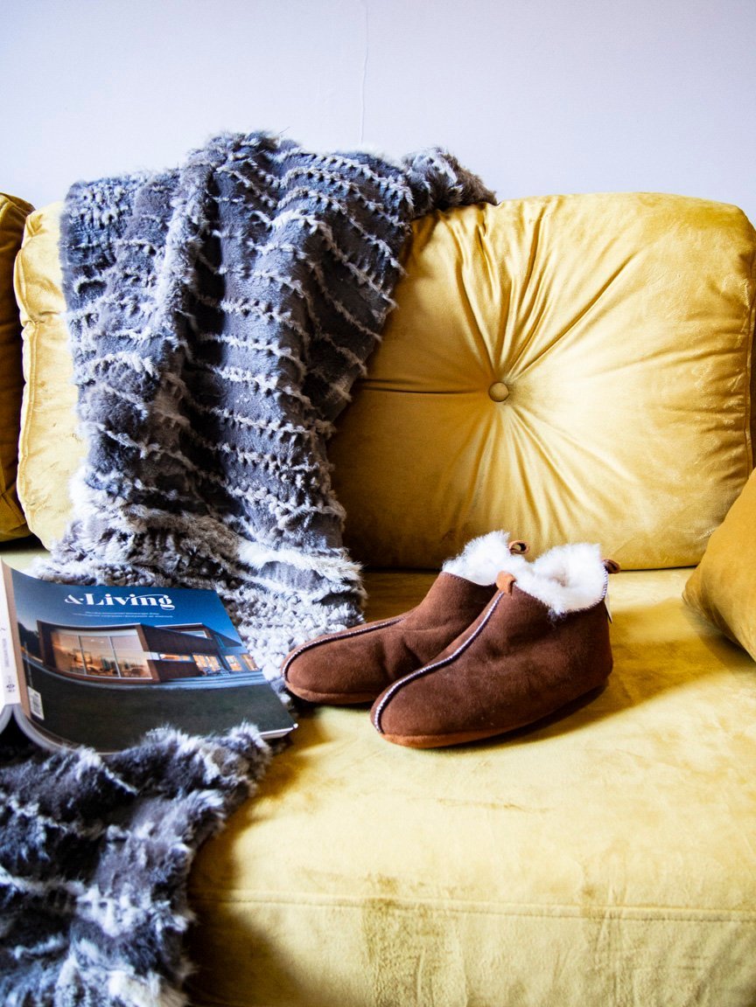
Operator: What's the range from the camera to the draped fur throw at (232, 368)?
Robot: The z-distance from the camera to the draped fur throw at (232, 368) is 1.069 m.
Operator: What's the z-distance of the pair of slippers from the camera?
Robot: The distance between the lens and the pair of slippers is 0.886 m.
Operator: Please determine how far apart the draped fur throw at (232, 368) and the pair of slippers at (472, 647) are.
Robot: In the real scene, the draped fur throw at (232, 368) and the pair of slippers at (472, 647) are separated by 0.422 m, point to point.
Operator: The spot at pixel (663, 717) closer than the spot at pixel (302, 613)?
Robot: yes
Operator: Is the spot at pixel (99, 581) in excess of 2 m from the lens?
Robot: no
